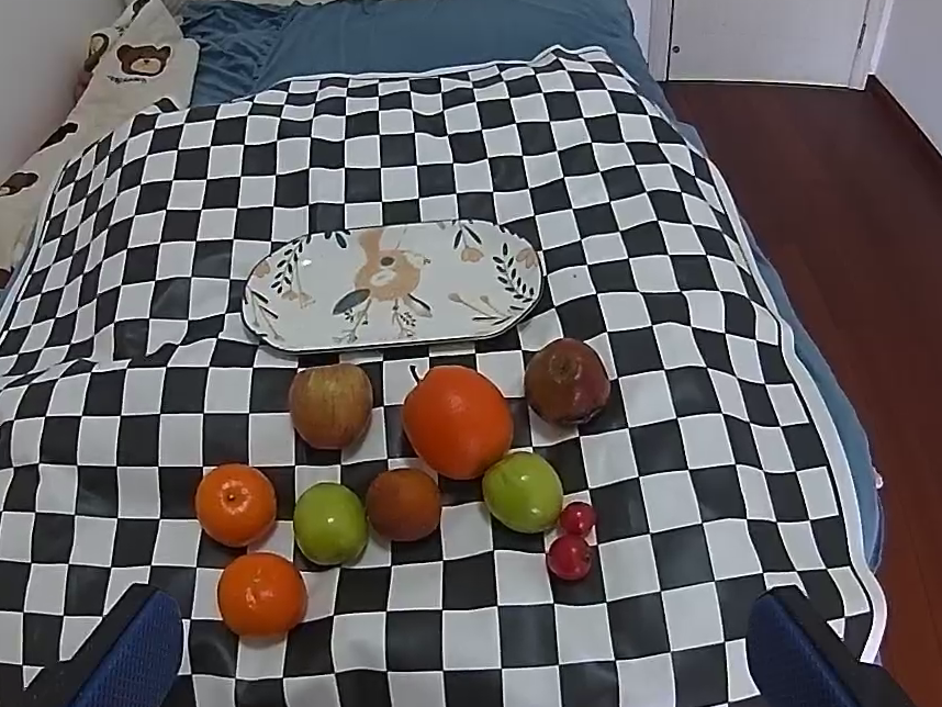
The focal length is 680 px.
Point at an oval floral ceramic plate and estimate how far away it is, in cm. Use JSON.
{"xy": [435, 281], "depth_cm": 64.0}
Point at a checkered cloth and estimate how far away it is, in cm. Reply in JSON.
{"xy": [441, 668], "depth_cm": 43.4}
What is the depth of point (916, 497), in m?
1.231
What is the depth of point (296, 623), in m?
0.456
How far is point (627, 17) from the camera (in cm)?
163.3
